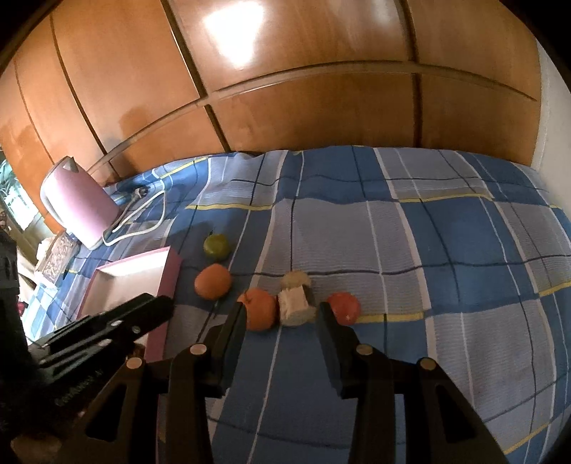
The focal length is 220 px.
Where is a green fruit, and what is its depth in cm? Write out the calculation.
Pixel: (217, 247)
Edge pixels: (203, 247), (230, 247)
Size in the image = 230 - 203 = 27 px
Physical size: about 3.3 cm
Distance from the camera = focal length * physical size / size in the image = 220 * 3.3 / 27 = 26.9 cm
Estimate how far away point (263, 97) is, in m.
0.327
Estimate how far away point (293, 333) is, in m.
0.183
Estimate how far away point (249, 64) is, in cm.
27.6
